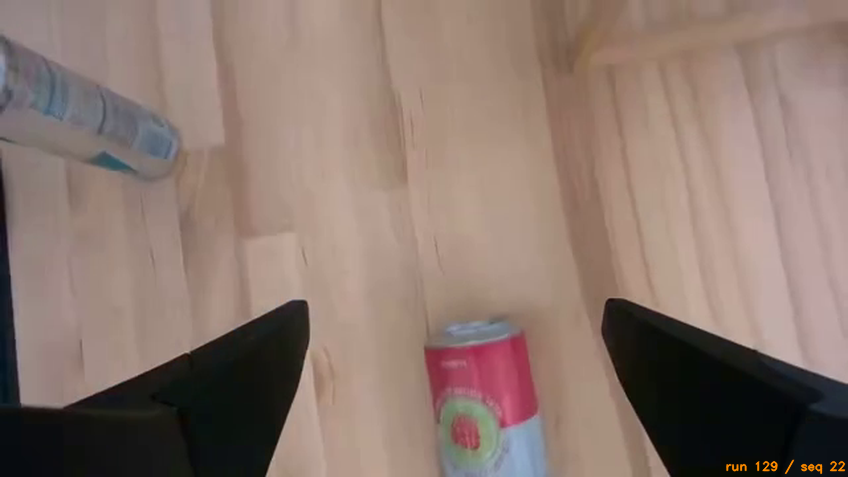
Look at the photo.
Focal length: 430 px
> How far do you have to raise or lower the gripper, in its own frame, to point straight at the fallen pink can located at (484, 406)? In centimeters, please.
13 cm down
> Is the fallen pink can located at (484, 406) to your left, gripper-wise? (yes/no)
no
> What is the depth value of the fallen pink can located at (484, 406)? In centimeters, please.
26 cm
